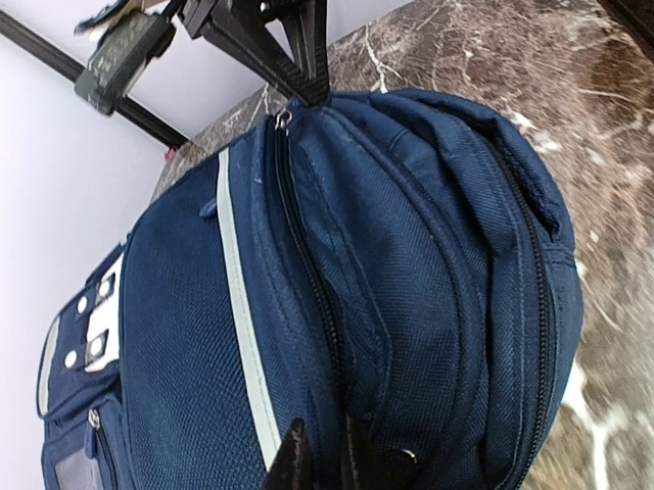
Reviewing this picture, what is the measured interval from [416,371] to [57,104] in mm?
740

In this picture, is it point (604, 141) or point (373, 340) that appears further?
point (604, 141)

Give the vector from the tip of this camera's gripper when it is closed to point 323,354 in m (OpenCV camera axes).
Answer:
(-0.001, -0.023, 0.004)

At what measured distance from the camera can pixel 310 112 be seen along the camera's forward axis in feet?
0.587

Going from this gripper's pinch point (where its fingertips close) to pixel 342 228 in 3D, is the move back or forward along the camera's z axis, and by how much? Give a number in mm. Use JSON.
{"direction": "forward", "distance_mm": 33}

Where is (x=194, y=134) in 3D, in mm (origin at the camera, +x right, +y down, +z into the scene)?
(-267, -243, 701)

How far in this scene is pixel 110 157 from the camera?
591 mm

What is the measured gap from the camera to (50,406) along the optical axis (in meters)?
0.208

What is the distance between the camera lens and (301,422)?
8.7 centimetres

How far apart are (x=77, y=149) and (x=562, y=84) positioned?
2.350 ft

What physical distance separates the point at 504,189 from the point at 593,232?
0.272 feet

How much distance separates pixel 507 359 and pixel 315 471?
61 millimetres

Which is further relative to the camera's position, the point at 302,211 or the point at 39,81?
the point at 39,81

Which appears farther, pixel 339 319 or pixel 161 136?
pixel 161 136

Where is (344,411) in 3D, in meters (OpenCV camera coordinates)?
(0.007, 0.046, 0.091)

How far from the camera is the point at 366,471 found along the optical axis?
0.063 m

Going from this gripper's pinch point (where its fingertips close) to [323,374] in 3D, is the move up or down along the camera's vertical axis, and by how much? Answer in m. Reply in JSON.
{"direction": "up", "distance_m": 0.019}

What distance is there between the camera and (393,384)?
0.302 ft

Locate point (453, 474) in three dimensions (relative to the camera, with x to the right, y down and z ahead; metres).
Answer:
(0.041, 0.070, 0.086)

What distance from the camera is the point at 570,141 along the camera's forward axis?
161mm

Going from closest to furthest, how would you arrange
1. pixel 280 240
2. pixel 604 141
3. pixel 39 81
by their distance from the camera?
pixel 280 240 → pixel 604 141 → pixel 39 81

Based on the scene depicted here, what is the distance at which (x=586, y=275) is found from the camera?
0.437 feet

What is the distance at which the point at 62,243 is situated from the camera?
49.0cm

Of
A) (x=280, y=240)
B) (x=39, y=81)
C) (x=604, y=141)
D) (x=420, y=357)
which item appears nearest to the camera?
(x=420, y=357)

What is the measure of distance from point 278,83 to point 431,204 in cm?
12.0

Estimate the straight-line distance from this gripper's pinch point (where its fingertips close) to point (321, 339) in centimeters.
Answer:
2.8

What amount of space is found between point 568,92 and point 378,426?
224 millimetres
